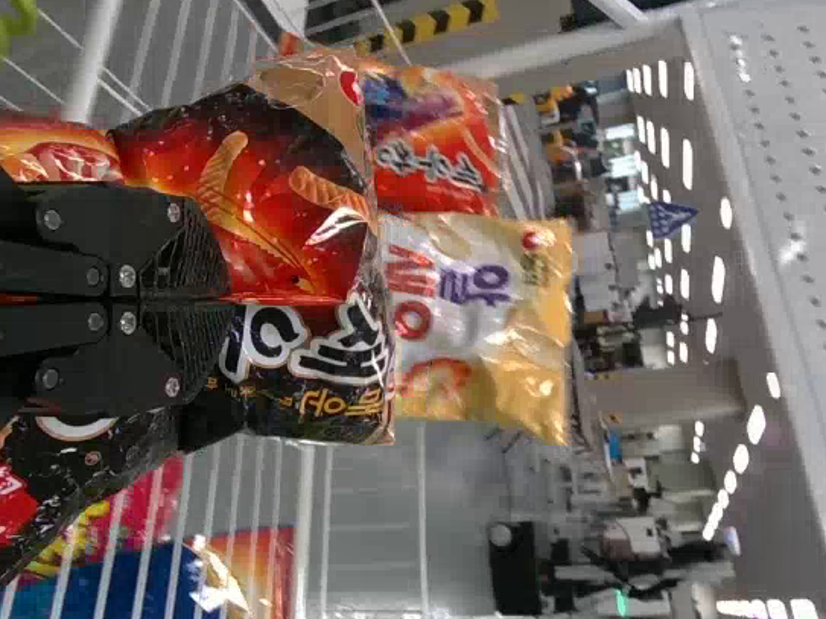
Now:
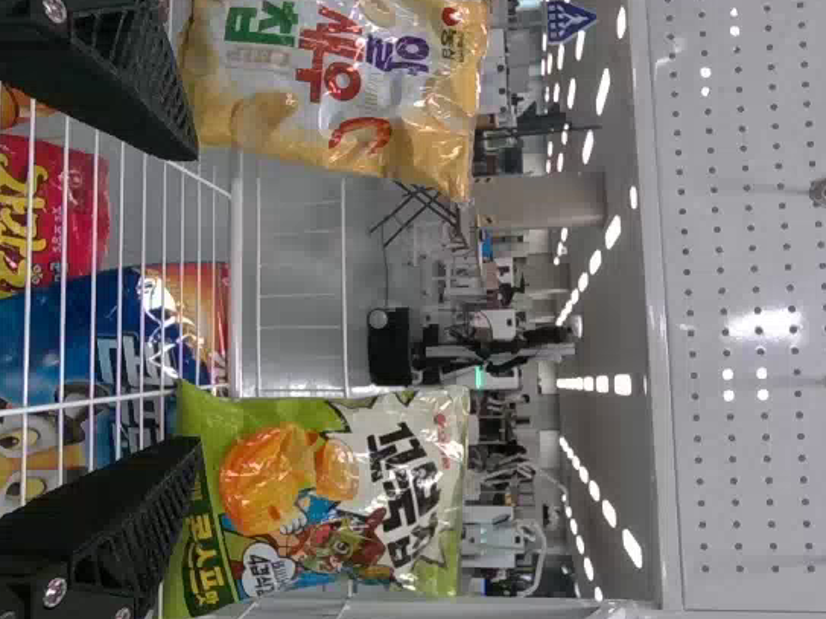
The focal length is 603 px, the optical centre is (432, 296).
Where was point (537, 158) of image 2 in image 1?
[658, 351]
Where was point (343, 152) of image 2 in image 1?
[416, 398]
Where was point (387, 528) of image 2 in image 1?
out of view
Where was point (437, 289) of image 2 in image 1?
[563, 497]
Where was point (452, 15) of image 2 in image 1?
[533, 239]
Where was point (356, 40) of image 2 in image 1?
[428, 275]
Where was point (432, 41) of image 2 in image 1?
[512, 268]
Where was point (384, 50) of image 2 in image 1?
[459, 283]
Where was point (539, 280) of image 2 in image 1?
[677, 481]
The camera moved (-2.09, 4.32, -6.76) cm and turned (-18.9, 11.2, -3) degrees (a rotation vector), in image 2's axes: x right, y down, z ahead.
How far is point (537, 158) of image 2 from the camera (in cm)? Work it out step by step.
Match in image 1: (658, 351)
Lens distortion: small
With the camera's turn undone = (658, 351) rotated by (18.9, -11.2, 3) degrees = (536, 160)
Shift in y = 160 - 158 = 2 px, too small to triangulate
Depth by eye ≈ 763.1 cm
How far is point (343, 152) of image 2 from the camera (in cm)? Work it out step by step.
Match in image 1: (416, 398)
Lens distortion: small
With the camera's turn undone = (416, 398) rotated by (18.9, -11.2, 3) degrees = (295, 193)
Shift in x = 295 - 343 = -48 px
Pixels from centre = 295 - 432 = -137 px
Depth = (focal length · move right - pixels from centre · move ahead) / shift = (603 · (-2.09) - (-137) · (-6.76)) / (-48) = (-1260.27 - 926.12) / (-48) = -2186.39 / (-48) = 45.5 cm
